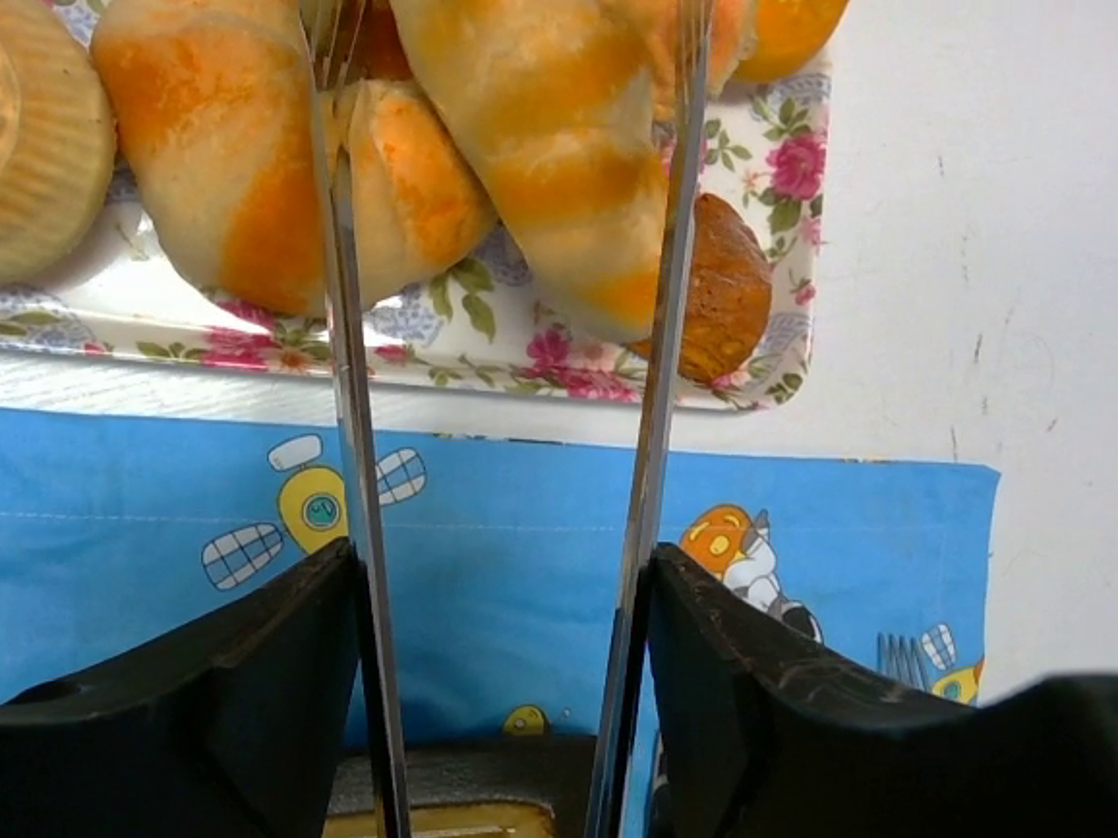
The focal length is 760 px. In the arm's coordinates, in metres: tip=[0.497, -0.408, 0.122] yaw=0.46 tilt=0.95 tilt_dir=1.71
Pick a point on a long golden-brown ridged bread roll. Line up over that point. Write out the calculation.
Long golden-brown ridged bread roll: at (538, 88)
Where the gripper would land: (389, 524)
Error right in the image ≈ 0.018 m
Error up in the image ≈ 0.108 m
Image right, in the arm's axes = (cos(yaw), sin(yaw)) = (cos(0.46), sin(0.46)) = (0.896, 0.444)
Image up, in the arm's axes = (-sin(yaw), cos(yaw)) = (-0.444, 0.896)
Move = error right × image right + error up × image up = 0.018 × (0.896, 0.444) + 0.108 × (-0.444, 0.896) = (-0.032, 0.105) m
Goal = tip + move = (0.497, -0.408) + (-0.032, 0.105) = (0.465, -0.303) m
Length of the move = √((-0.032)² + 0.105²) = 0.110 m
Lined up before moving (within 0.02 m)? 0.110 ≥ 0.02, so no
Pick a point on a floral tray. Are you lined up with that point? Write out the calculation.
Floral tray: at (465, 329)
Where the gripper would land: (389, 524)
Error right in the image ≈ 0.023 m
Error up in the image ≈ 0.062 m
Image right, in the arm's axes = (cos(yaw), sin(yaw)) = (cos(0.46), sin(0.46)) = (0.896, 0.444)
Image up, in the arm's axes = (-sin(yaw), cos(yaw)) = (-0.444, 0.896)
Move = error right × image right + error up × image up = 0.023 × (0.896, 0.444) + 0.062 × (-0.444, 0.896) = (-0.007, 0.066) m
Goal = tip + move = (0.497, -0.408) + (-0.007, 0.066) = (0.490, -0.342) m
Length of the move = √((-0.007)² + 0.066²) = 0.066 m
Lined up (within 0.02 m)? 0.066 ≥ 0.02, so no
